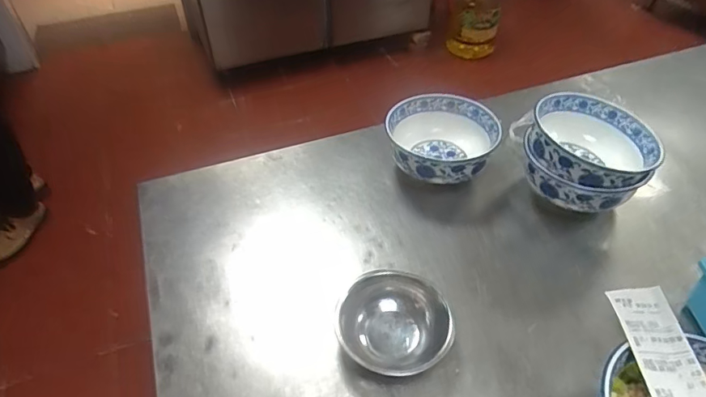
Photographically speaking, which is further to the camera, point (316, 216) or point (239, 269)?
point (316, 216)

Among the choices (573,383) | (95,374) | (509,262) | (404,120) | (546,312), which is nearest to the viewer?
(573,383)

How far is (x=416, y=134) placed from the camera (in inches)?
30.26

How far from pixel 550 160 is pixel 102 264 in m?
1.553

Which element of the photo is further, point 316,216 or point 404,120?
point 404,120

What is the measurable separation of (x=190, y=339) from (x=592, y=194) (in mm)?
537

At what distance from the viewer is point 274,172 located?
0.752 m

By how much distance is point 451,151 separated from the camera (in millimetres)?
768

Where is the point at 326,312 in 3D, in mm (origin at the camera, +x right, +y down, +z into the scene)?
(-32, 139, 577)

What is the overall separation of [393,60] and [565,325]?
2021mm

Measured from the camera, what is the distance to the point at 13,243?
1.610 meters

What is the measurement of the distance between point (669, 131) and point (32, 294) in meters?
1.800

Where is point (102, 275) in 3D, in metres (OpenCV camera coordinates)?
(-0.864, 0.264, 1.626)

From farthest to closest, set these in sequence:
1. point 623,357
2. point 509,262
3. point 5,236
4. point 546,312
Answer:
1. point 5,236
2. point 509,262
3. point 546,312
4. point 623,357

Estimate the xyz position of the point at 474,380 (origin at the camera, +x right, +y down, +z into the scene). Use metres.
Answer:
(0.131, 0.195, 0.506)

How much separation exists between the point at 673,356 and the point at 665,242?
10.22 inches

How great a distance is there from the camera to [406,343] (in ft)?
1.761

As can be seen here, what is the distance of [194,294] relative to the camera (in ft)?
1.961

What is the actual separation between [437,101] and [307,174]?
0.240 metres

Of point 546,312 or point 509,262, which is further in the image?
point 509,262

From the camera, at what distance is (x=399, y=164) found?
70.0cm

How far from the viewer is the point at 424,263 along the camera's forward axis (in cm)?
61.8

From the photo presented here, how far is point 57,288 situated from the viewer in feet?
5.123
